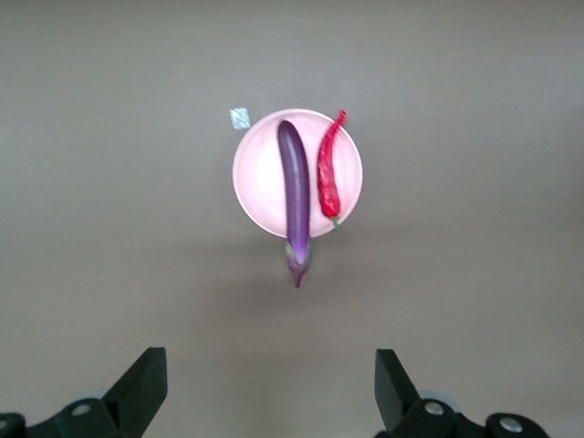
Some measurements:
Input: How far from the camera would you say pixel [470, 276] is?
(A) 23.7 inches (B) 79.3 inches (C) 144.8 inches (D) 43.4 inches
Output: A
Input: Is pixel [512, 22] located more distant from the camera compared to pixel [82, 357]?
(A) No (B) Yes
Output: A
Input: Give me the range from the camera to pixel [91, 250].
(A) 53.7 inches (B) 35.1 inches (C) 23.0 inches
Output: C
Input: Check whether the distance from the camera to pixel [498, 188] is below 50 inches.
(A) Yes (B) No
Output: A
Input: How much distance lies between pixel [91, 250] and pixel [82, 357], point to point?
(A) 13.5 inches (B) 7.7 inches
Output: B
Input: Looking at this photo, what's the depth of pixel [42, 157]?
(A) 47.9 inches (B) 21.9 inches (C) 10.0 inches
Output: B
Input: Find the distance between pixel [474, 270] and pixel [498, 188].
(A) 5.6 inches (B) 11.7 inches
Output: A
